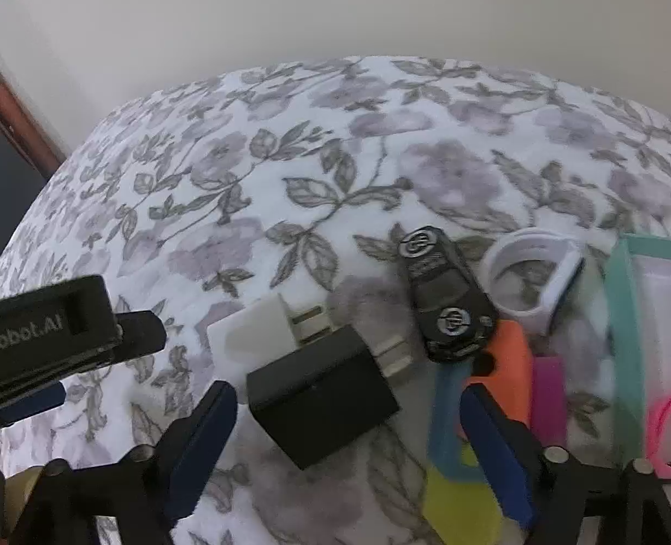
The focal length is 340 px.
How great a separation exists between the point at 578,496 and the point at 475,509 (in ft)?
0.225

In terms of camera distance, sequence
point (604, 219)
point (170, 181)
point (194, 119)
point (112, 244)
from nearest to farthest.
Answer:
point (604, 219)
point (112, 244)
point (170, 181)
point (194, 119)

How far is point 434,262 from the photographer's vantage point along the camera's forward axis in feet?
0.445

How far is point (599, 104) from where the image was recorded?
0.707ft

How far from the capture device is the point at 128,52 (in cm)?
46.8

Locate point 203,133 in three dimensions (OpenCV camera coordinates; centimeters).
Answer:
(-14.4, -15.4, 32.6)

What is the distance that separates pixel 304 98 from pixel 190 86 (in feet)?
0.887

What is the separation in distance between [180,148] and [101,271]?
0.513ft

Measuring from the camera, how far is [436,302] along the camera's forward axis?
0.128 metres

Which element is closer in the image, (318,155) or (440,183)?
(440,183)

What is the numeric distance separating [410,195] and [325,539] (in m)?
0.196

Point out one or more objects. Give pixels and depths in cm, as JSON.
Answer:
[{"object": "white plug adapter", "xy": [257, 332], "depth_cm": 15.0}, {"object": "white wristband", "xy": [533, 279], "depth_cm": 15.5}, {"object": "black toy car", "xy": [446, 301], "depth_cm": 12.6}, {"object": "magenta block", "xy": [549, 406], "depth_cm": 11.5}, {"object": "floral blanket", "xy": [318, 154], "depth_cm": 24.8}, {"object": "black plug adapter", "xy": [323, 402], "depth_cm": 11.6}]

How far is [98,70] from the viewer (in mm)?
534

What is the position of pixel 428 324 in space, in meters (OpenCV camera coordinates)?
(0.036, 0.020, 0.127)

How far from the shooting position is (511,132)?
0.701 feet

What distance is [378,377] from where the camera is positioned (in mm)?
118

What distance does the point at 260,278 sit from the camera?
0.199m

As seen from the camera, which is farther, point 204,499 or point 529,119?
point 529,119
